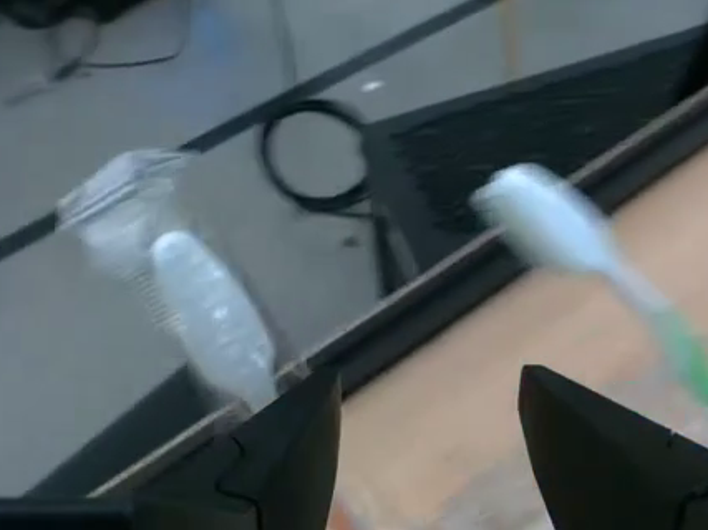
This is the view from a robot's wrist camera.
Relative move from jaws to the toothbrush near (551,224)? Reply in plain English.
About 0.025 metres to the right, 0.031 metres up and 0.011 metres forward.

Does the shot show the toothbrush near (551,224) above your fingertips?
Yes.

